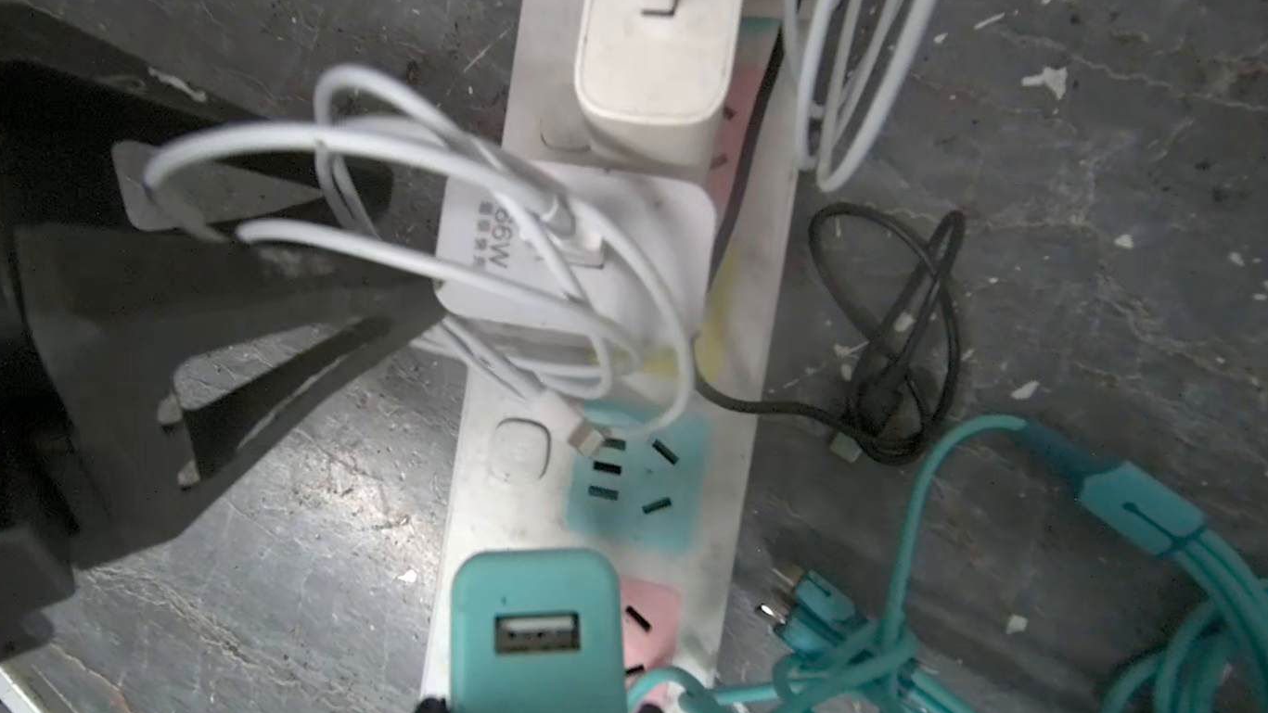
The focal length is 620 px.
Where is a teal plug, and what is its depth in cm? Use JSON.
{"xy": [536, 637], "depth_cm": 9.1}
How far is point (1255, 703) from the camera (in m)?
0.167
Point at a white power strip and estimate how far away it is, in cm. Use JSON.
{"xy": [745, 436], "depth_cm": 16.0}
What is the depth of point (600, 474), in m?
0.165
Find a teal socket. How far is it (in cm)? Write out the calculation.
Position in the image: (634, 482)
Opposite edges: (572, 468), (700, 490)
Span in the image = sqrt((700 - 572)^2 + (490 - 468)^2) = 130 px
Actual span: about 3.4 cm
Distance from the camera = focal length * actual span / span in the image = 620 * 3.4 / 130 = 16.2 cm
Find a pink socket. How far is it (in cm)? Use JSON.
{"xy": [652, 618], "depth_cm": 16.4}
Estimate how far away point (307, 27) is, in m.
0.210
